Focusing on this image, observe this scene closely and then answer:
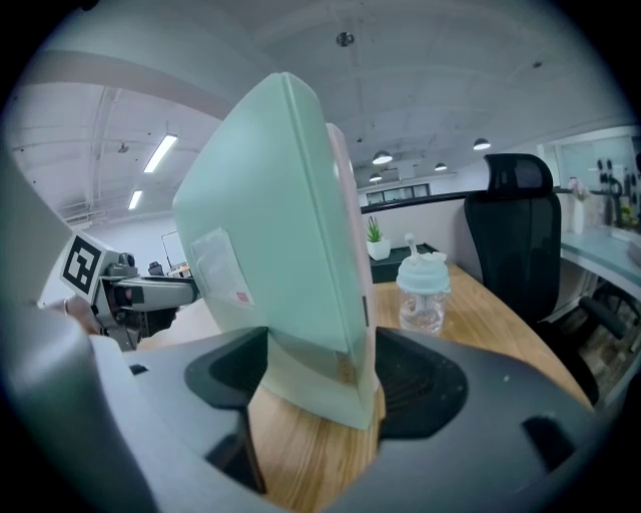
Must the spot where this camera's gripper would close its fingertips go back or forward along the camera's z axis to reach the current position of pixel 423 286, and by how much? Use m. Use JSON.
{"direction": "forward", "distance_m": 0.106}

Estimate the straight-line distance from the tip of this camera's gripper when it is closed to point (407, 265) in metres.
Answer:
0.215

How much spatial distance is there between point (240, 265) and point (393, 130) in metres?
5.103

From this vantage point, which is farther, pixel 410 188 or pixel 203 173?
pixel 410 188

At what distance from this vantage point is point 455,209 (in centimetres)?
46.0

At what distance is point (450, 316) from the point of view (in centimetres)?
25.6

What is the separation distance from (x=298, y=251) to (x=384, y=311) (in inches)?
14.36

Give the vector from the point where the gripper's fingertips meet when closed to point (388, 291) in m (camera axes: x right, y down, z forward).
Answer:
(0.214, 0.062, 0.323)

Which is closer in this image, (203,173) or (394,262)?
(203,173)

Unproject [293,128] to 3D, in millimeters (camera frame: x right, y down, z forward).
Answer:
(-10, -46, 46)

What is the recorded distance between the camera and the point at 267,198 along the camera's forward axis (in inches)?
2.38

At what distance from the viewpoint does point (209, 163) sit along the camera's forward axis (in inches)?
2.93

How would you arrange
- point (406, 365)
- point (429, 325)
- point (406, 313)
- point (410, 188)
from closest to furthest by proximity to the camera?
point (406, 365), point (429, 325), point (406, 313), point (410, 188)

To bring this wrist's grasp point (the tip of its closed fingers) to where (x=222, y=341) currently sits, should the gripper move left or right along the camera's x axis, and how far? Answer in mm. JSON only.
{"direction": "left", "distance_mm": 39}

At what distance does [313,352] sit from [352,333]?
0.097 feet

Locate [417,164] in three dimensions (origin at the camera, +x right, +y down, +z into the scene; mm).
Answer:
(3428, -3132, 4339)

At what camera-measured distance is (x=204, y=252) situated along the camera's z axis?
106 millimetres

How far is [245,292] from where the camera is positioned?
9.4 cm

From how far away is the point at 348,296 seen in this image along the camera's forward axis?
6.5cm

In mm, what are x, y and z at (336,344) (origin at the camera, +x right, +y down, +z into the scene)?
(8, 47, 70)

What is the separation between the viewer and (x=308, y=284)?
6.5 centimetres

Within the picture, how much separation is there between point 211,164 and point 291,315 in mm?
102

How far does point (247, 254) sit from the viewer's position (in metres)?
0.079

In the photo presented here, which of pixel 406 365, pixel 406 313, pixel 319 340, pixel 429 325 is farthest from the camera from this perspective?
pixel 406 313

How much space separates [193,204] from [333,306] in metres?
0.129

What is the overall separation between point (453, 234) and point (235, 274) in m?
0.711

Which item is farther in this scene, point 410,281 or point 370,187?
point 370,187
